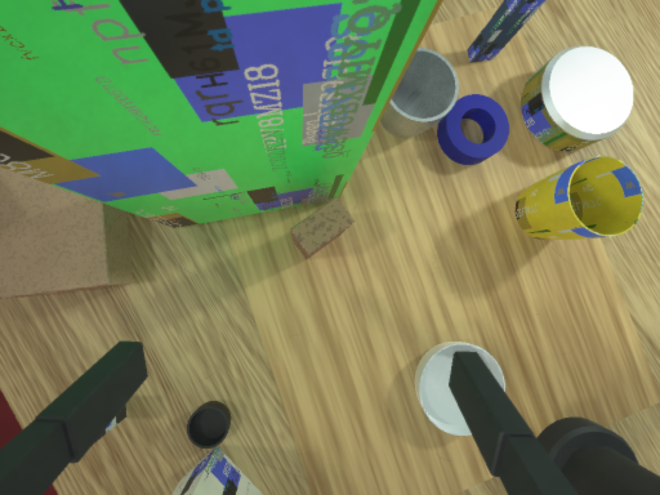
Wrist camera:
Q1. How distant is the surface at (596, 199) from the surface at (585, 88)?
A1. 9.5 cm

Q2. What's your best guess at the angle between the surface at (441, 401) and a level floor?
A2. 0°

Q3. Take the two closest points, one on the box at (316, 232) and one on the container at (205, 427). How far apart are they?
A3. 13.3 cm

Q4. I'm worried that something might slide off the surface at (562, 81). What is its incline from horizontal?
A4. 0°

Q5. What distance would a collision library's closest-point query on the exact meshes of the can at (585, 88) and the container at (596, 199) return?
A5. 3.0 cm

